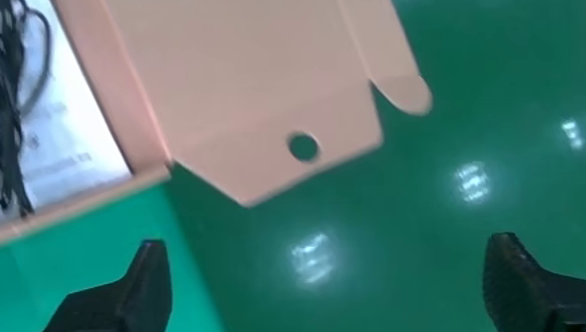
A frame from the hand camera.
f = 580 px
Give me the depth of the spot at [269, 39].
Relative to the camera, the spot at [269, 39] sits at a depth of 16.6 inches.
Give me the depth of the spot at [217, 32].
Relative to the camera, the spot at [217, 32] sits at a depth of 15.7 inches.
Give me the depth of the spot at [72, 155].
Relative to the camera, the spot at [72, 155] sits at a depth of 14.5 inches.
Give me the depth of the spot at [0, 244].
Relative to the camera, the spot at [0, 244] sits at a depth of 13.1 inches.
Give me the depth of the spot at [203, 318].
Relative to the camera, the spot at [203, 318] sits at a depth of 15.6 inches.
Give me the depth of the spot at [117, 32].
Relative to the camera, the spot at [117, 32] sits at a depth of 14.4 inches.
